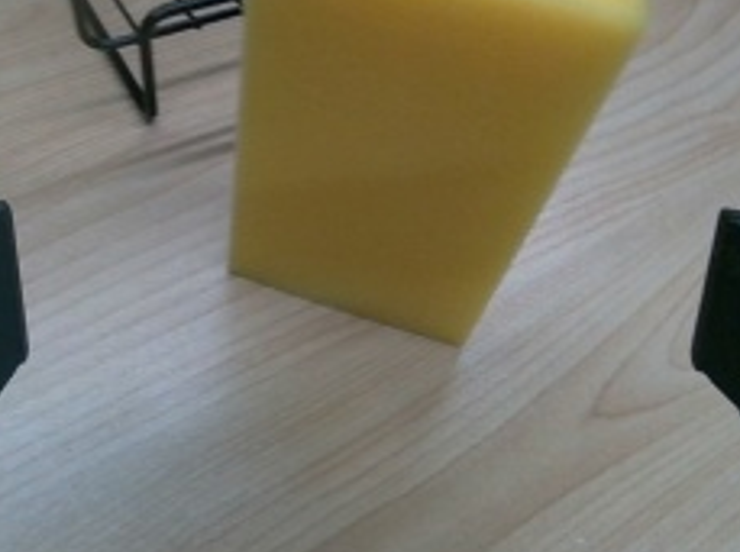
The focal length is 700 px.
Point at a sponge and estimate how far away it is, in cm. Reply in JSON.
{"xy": [434, 92], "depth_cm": 13.3}
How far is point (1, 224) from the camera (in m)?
0.087
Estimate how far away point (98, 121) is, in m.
0.233
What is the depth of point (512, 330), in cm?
19.9
